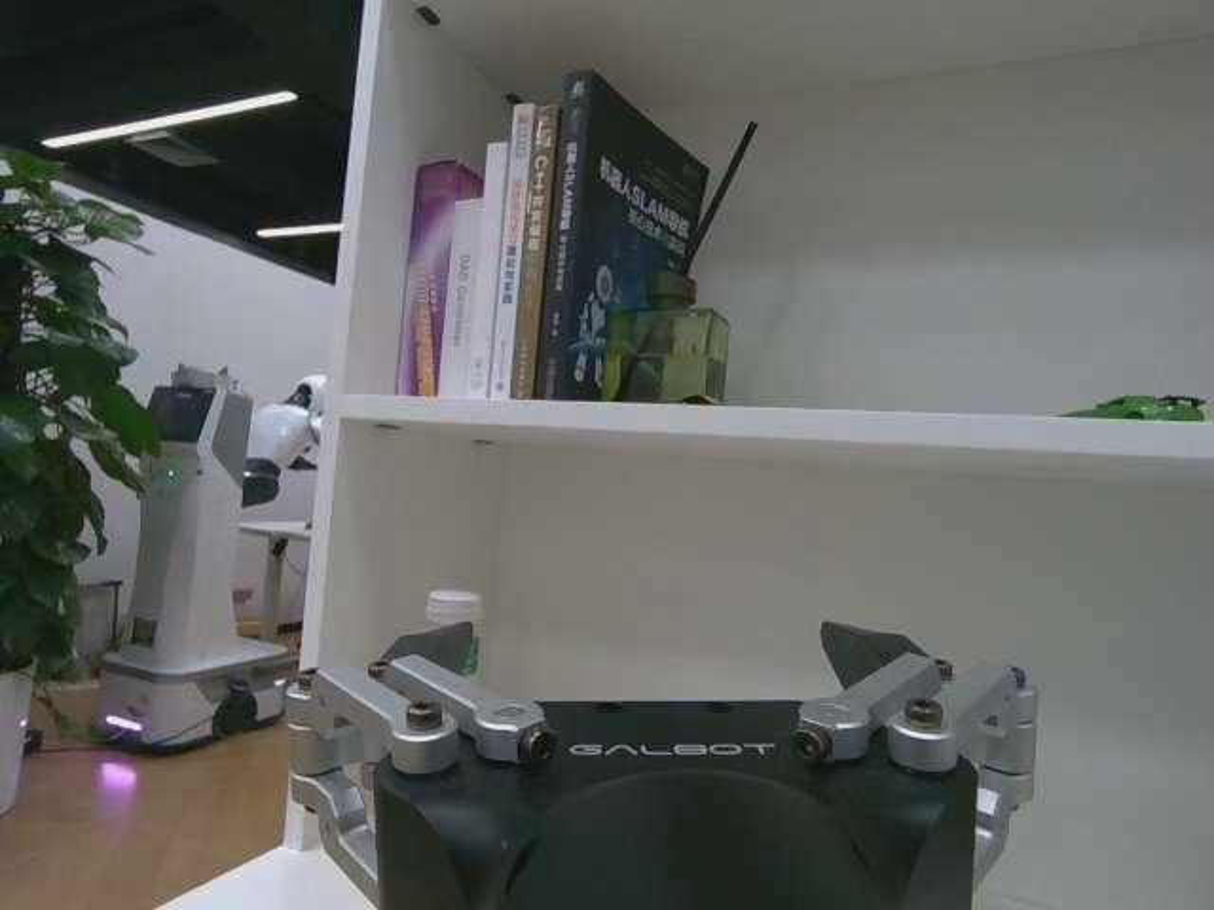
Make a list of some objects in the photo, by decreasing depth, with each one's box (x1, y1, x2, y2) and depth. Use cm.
white table: [239, 521, 311, 641]; 331.4 cm
white robot: [101, 366, 324, 751]; 249.3 cm
green potted plant: [0, 150, 159, 813]; 204.6 cm
purple book: [396, 161, 482, 396]; 61.4 cm
dark blue book: [537, 70, 708, 400]; 61.3 cm
white book: [438, 199, 482, 398]; 59.4 cm
white book: [467, 142, 508, 398]; 58.2 cm
green glass bottle: [603, 273, 730, 404]; 57.7 cm
white book: [489, 104, 537, 400]; 57.7 cm
brown book: [510, 104, 560, 398]; 56.7 cm
green toy car: [1066, 396, 1205, 421]; 41.6 cm

